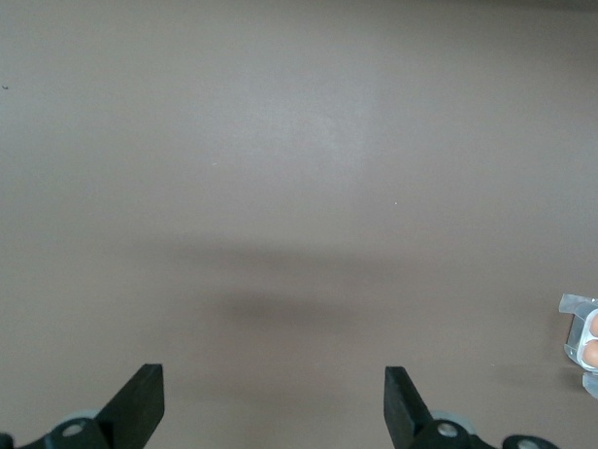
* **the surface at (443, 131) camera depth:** 55.2 cm
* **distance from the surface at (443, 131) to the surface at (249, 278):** 36.2 cm
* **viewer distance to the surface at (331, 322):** 58.6 cm
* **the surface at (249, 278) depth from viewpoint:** 57.5 cm
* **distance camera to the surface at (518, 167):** 55.9 cm
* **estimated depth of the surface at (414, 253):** 57.4 cm
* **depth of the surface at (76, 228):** 56.2 cm
